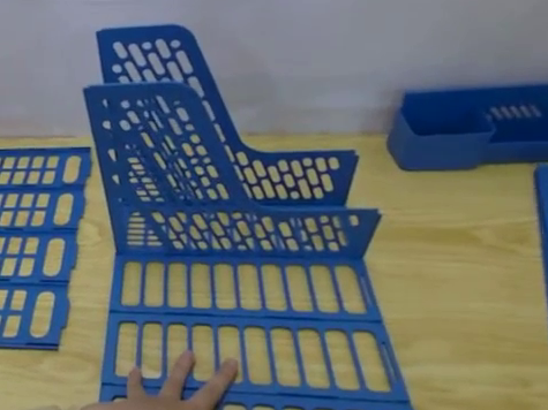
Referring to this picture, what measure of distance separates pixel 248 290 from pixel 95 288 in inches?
6.09

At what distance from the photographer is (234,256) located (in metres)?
0.59

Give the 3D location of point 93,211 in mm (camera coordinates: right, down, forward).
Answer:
(-208, 12, 630)

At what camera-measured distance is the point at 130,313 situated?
1.755ft

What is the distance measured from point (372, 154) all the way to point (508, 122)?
136mm

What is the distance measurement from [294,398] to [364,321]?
10.7 centimetres

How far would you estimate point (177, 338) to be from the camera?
524mm

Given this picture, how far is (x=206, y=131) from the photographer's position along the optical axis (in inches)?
18.27

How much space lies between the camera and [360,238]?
58.9 centimetres

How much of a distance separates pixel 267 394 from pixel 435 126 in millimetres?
370

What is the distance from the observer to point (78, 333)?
0.51 meters

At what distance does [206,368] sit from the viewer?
50.5 cm

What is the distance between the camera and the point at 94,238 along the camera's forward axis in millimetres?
602

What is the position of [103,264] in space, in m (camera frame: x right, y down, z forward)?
(-0.178, 0.074, 0.574)

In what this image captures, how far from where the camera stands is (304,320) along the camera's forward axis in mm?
552

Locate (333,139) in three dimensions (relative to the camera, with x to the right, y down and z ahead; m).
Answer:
(0.071, -0.093, 0.756)
